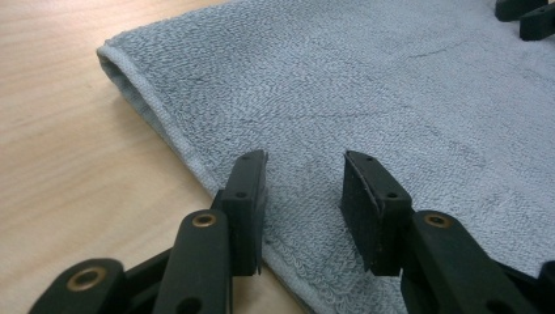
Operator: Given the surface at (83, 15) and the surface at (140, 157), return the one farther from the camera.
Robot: surface at (83, 15)
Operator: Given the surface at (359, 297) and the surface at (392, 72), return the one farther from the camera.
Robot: surface at (392, 72)
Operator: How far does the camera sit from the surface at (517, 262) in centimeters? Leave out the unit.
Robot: 10.3
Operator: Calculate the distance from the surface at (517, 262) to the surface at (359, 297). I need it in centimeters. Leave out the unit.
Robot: 6.5
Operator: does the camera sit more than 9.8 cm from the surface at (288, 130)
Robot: yes
